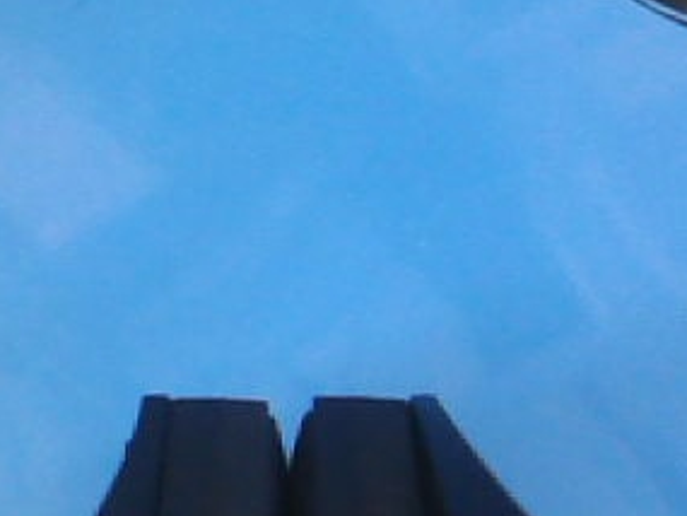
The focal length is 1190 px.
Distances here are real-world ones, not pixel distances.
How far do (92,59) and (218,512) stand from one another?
164 mm

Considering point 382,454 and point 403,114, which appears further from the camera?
point 403,114

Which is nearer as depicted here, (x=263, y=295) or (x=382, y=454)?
(x=382, y=454)

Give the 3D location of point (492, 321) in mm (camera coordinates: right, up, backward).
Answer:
(30, -13, -242)

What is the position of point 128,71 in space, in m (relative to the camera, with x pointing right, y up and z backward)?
(-0.044, 0.038, -0.239)

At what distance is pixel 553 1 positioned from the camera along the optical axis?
236 mm

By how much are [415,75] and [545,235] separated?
0.041 metres

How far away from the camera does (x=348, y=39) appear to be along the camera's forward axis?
0.783ft

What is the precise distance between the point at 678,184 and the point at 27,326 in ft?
0.433

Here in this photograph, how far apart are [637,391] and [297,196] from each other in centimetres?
7.7

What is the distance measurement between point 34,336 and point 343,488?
0.156 meters

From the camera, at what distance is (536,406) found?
9.60 inches

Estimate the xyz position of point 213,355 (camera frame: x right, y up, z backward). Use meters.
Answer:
(-0.026, -0.020, -0.242)

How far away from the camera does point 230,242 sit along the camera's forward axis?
241 millimetres

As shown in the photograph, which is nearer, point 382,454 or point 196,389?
point 382,454

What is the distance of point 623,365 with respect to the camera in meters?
0.242

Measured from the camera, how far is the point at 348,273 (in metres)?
0.241

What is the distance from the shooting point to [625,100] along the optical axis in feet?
0.777

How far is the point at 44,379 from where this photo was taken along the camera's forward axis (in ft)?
0.789

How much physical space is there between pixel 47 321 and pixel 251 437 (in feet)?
0.488

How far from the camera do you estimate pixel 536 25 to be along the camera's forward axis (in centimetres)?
23.7
